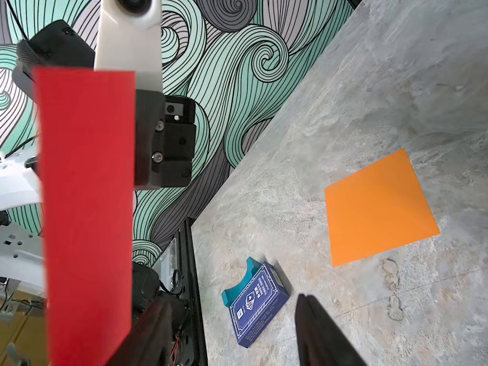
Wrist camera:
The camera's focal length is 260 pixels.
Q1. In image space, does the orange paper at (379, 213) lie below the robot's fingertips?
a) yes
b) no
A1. b

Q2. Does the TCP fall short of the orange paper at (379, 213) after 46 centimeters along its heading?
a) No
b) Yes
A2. a

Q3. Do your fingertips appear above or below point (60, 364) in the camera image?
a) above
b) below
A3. a

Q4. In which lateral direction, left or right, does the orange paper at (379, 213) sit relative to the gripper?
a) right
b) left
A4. a

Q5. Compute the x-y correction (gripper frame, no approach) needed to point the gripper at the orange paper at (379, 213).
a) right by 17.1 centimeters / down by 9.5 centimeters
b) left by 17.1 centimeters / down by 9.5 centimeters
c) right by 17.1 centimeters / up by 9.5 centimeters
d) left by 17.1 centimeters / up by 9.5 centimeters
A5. a

